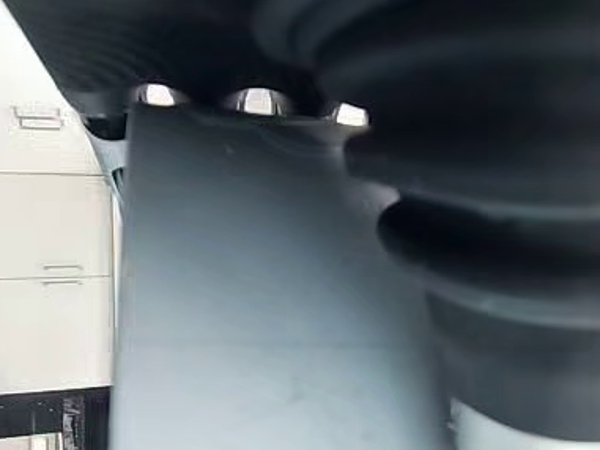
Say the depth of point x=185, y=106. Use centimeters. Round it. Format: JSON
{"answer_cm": 8}

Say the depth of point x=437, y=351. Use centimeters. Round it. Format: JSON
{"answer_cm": 7}

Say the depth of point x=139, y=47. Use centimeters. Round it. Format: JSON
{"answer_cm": 8}

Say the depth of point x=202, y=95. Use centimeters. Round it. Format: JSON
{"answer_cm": 9}

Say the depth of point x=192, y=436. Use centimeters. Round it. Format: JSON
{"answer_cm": 7}

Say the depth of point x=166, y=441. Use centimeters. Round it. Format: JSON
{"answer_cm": 6}

